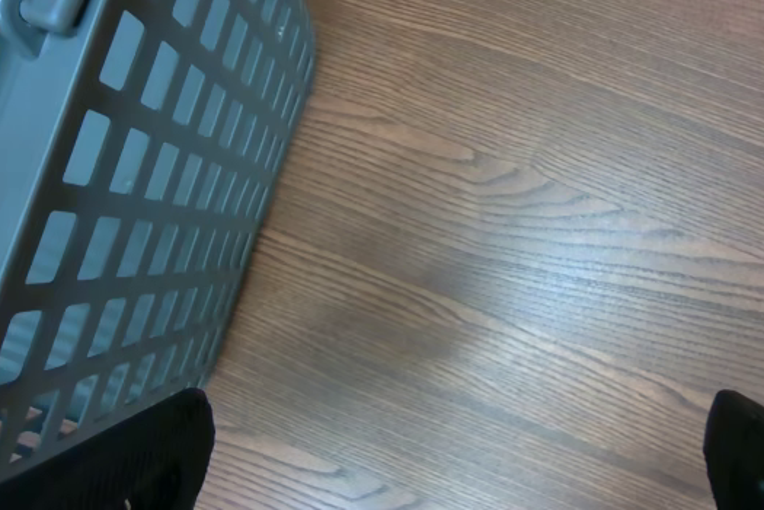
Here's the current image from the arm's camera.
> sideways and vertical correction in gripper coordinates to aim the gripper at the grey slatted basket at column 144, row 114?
left 12.1 centimeters, then up 3.8 centimeters
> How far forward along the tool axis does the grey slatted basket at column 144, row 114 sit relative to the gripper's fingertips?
11.9 centimeters
